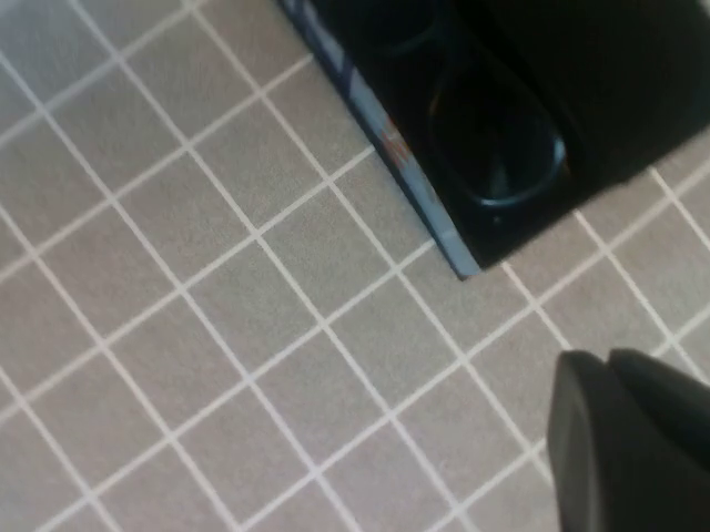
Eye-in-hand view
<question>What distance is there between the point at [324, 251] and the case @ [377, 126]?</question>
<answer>5.7 cm</answer>
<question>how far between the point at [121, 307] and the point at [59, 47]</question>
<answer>11.6 cm</answer>
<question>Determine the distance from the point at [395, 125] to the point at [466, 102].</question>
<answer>2.9 cm</answer>
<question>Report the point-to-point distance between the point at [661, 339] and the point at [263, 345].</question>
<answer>17.3 cm</answer>
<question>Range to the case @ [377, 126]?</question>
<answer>28.0 cm</answer>
